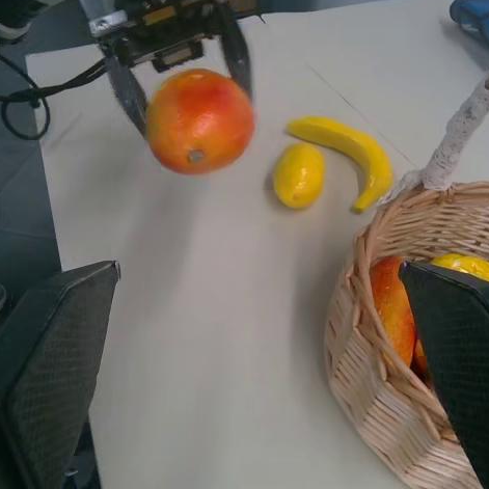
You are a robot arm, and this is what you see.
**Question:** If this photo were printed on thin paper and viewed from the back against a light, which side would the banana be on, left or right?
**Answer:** left

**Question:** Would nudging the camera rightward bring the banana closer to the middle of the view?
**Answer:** yes

